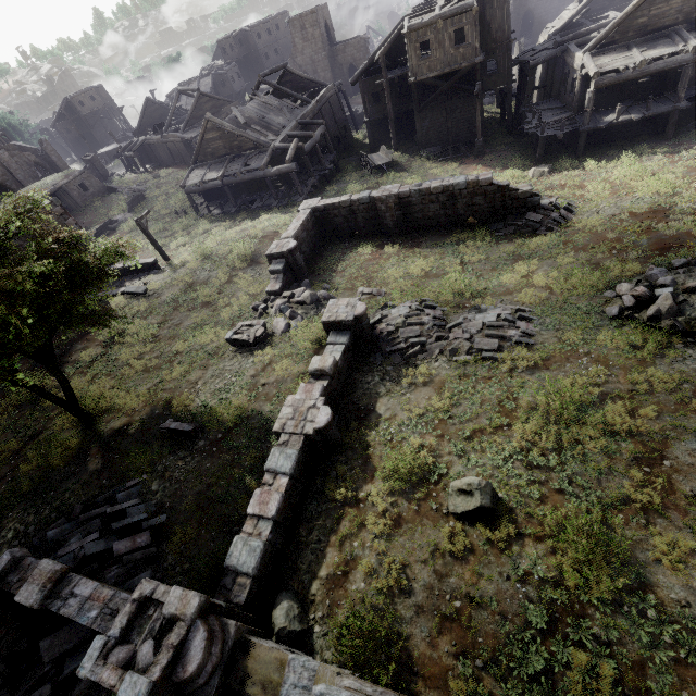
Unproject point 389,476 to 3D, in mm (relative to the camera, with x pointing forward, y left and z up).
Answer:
(9148, -1101, -3388)

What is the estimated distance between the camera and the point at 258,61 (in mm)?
65438

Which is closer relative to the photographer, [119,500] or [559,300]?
[119,500]

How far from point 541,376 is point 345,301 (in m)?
7.06

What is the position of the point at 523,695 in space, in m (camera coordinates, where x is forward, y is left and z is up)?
(5.41, -2.73, -5.40)

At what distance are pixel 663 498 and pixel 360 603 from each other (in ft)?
20.6

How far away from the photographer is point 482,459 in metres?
8.77

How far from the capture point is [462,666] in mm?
5844

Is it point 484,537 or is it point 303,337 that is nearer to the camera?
point 484,537

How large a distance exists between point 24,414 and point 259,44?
225ft

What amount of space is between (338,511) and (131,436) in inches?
339

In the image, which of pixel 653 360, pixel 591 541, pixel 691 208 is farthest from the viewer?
pixel 691 208

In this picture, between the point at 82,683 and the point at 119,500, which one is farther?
the point at 119,500

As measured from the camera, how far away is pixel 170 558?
9336 millimetres

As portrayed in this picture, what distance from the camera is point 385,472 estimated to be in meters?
9.46

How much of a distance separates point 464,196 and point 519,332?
9913 millimetres

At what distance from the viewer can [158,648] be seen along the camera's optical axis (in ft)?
17.7

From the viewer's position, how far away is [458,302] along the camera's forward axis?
48.3 ft

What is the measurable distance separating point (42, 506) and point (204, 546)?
6.18 meters

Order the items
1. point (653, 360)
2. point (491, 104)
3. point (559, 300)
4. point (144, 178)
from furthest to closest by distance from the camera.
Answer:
point (144, 178)
point (491, 104)
point (559, 300)
point (653, 360)

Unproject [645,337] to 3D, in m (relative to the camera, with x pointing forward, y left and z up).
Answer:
(9.80, -8.37, 0.29)

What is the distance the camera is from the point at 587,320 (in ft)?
37.1

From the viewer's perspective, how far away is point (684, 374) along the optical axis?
27.5 ft
